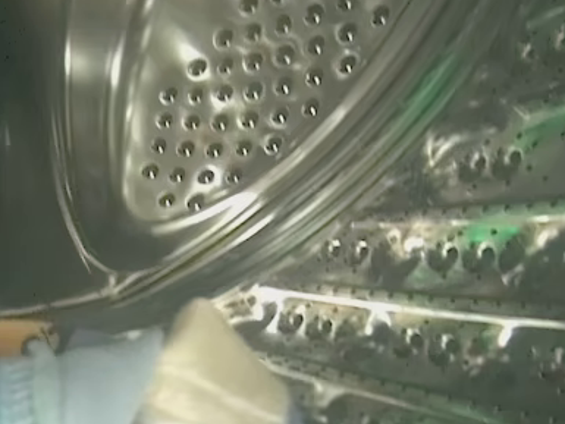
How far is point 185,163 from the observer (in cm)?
38.8

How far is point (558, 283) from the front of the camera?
12.28 inches

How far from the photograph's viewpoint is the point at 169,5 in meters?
0.34

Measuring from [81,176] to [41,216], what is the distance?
3.2 cm

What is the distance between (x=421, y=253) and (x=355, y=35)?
0.11m

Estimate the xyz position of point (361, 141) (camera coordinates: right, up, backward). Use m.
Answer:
(0.037, 0.034, -0.401)

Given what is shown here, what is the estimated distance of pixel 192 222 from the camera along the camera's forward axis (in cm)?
40.4

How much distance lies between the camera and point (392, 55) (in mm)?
391

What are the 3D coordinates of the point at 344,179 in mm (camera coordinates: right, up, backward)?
(30, 15, -403)

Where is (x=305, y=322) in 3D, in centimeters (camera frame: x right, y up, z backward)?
(1.2, -5.5, -37.4)

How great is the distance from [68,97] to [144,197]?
0.07m

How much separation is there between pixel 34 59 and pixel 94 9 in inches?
1.34

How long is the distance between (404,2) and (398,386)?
7.09 inches

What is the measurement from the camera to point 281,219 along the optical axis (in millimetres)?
407

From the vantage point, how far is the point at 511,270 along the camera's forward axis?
1.073ft

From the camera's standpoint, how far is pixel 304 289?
385mm

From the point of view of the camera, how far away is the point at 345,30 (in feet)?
1.25
